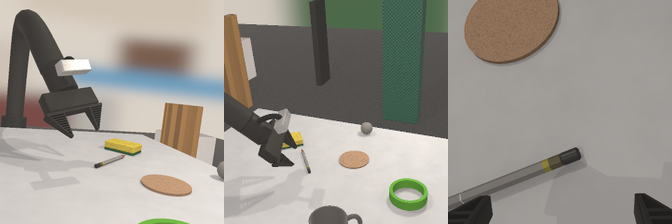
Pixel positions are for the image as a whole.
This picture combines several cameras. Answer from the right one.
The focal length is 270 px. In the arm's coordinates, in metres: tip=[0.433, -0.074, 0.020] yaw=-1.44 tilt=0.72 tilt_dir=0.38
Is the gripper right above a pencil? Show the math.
Pencil: at (507, 180)
Where the gripper would land if lowered straight down: (593, 206)
Gap right in the picture ≈ -0.056 m
Gap up in the picture ≈ 0.016 m
Picture right, in the arm's axes = (cos(yaw), sin(yaw)) = (cos(-1.44), sin(-1.44)) = (0.130, -0.991)
Picture up, in the arm's axes = (-sin(yaw), cos(yaw)) = (0.991, 0.130)
Move = gap right · picture right + gap up · picture up = -0.056 · (0.130, -0.991) + 0.016 · (0.991, 0.130) = (0.009, 0.058) m
Target = tip + move = (0.433, -0.074) + (0.009, 0.058) = (0.442, -0.016) m
Length of the move = √(0.009² + 0.058²) = 0.059 m
Lined up (within 0.02 m)? 0.059 ≥ 0.02, so no
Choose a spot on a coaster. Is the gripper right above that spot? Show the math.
Coaster: at (511, 22)
Where the gripper would land if lowered straight down: (593, 206)
Gap right in the picture ≈ -0.069 m
Gap up in the picture ≈ 0.151 m
Picture right, in the arm's axes = (cos(yaw), sin(yaw)) = (cos(-1.44), sin(-1.44)) = (0.130, -0.991)
Picture up, in the arm's axes = (-sin(yaw), cos(yaw)) = (0.991, 0.130)
Move = gap right · picture right + gap up · picture up = -0.069 · (0.130, -0.991) + 0.151 · (0.991, 0.130) = (0.141, 0.088) m
Target = tip + move = (0.433, -0.074) + (0.141, 0.088) = (0.574, 0.014) m
Length of the move = √(0.141² + 0.088²) = 0.166 m
Lined up (within 0.02 m)? 0.166 ≥ 0.02, so no
